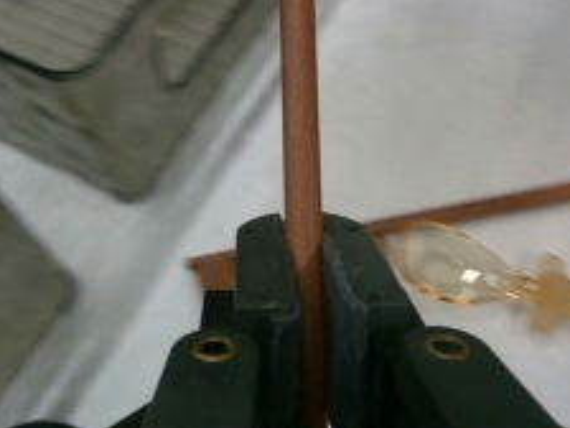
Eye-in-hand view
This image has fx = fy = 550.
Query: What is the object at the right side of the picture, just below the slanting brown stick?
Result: It's a shiny, see-through amber item with a rounded, spoon-like shape, though I'm not sure exactly what it is.
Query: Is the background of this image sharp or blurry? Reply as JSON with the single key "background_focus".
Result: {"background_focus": "blurry"}
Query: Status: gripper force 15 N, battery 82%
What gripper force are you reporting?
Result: I'm reporting a gripper force of 15 N.
Query: The surface at (316, 355) — depth? Round it.
Result: 0.09 m.
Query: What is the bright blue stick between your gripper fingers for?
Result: The stick between my gripper fingers is reddish-brown, not bright blue, and I can't tell what it's for.
